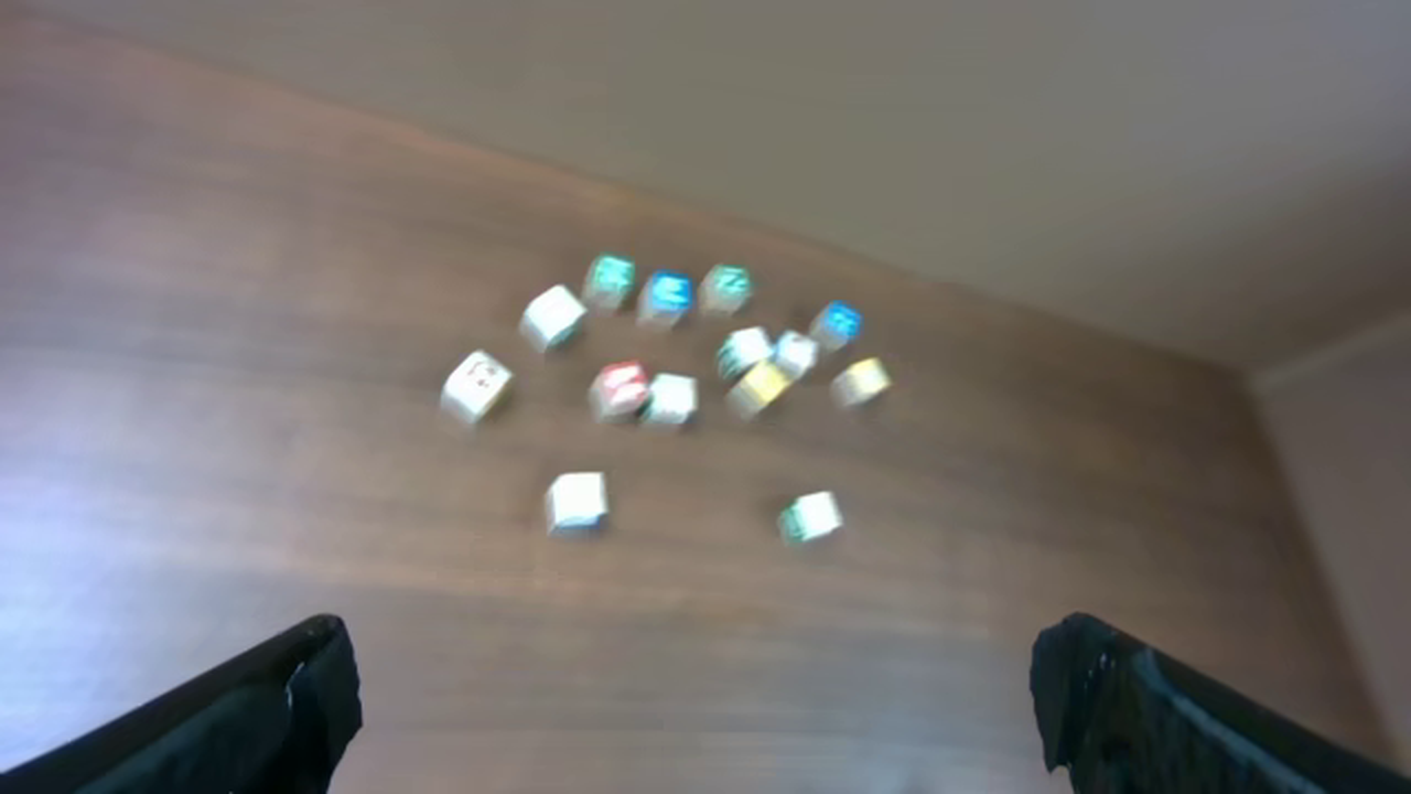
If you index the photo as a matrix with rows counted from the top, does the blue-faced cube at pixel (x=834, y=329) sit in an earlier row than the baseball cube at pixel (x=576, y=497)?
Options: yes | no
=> yes
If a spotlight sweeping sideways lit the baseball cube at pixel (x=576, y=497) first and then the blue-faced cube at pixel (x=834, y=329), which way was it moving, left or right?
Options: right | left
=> right
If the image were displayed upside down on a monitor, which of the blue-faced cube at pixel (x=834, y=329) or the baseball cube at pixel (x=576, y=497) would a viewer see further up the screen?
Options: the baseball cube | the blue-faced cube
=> the baseball cube
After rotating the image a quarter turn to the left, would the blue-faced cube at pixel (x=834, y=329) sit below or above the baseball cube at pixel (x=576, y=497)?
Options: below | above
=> above
